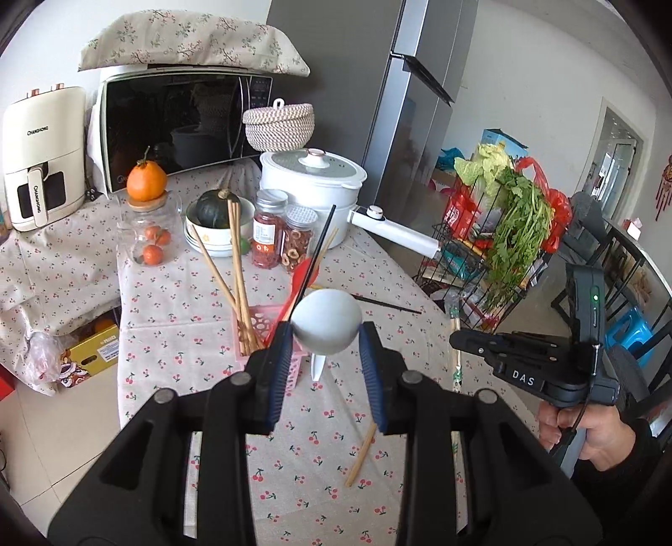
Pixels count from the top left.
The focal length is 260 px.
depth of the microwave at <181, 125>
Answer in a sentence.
From the lens, the microwave at <181, 125> is about 45.7 cm away.
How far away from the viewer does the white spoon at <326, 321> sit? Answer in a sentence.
Looking through the camera, the white spoon at <326, 321> is about 12.0 cm away.
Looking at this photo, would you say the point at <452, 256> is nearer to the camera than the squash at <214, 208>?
No.
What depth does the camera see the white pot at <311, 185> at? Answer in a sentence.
In this image, the depth of the white pot at <311, 185> is roughly 45.9 cm.
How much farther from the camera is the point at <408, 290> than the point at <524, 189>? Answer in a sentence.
The distance from the camera to the point at <408, 290> exceeds that to the point at <524, 189> by 19.7 cm.
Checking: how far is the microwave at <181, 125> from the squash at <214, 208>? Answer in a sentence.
A straight line from the microwave at <181, 125> to the squash at <214, 208> would be 23.3 cm long.
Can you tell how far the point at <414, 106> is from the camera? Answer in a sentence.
Seen from the camera, the point at <414, 106> lies at a depth of 65.0 cm.
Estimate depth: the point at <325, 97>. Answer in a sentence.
Along the camera's viewing axis, the point at <325, 97> is 69.1 cm out.
